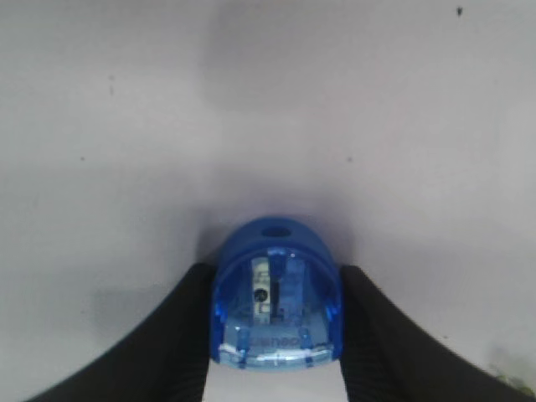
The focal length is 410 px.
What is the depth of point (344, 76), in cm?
10.7
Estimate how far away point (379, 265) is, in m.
0.122
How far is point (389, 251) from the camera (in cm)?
12.1
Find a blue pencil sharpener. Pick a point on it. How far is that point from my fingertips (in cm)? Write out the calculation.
Where the fingertips would meet: at (276, 295), depth ≈ 12.0 cm
Blue pencil sharpener: at (276, 314), depth ≈ 10.7 cm
Forward = object depth - fingertip depth = 10.7 - 12.0 = -1.3 cm
Right of the fingertips ≈ 0.0 cm
Down from the fingertips ≈ 0.1 cm
Straight-line distance = √(forward² + right² + down²) = √((-1.3)² + 0.0² + 0.1²) = 1.3 cm
